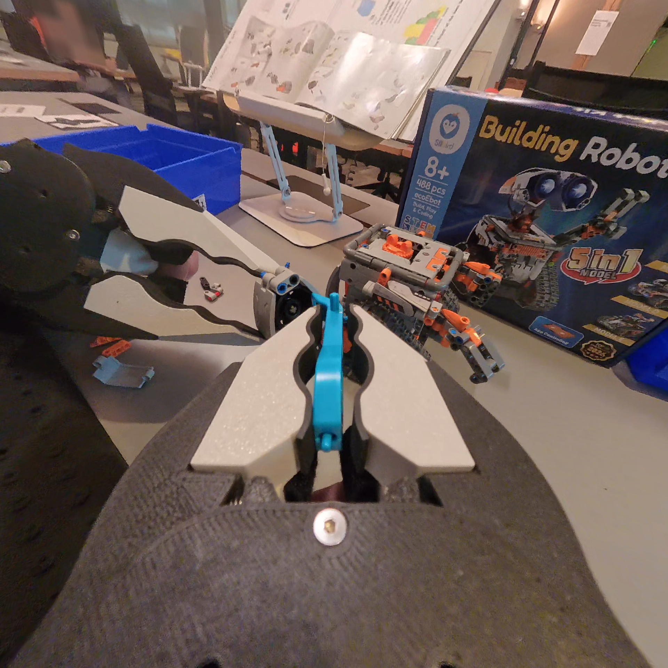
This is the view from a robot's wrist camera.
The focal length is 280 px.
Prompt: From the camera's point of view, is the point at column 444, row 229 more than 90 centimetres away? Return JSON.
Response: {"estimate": false}

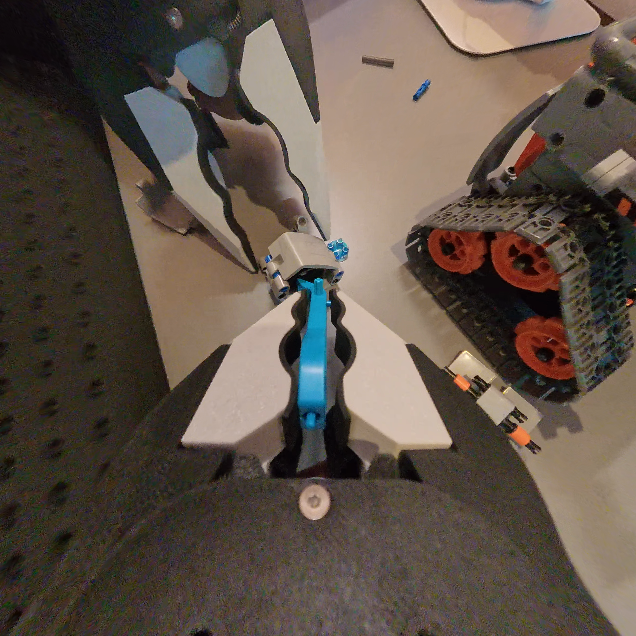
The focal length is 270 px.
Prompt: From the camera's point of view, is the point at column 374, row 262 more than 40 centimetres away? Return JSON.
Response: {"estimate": false}

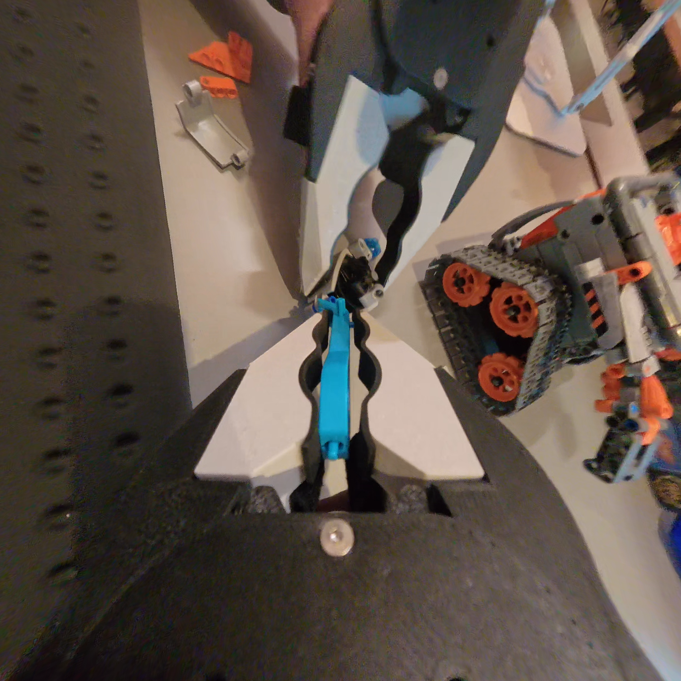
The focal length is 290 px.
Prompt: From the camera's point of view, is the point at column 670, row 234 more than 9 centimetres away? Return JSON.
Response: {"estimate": true}

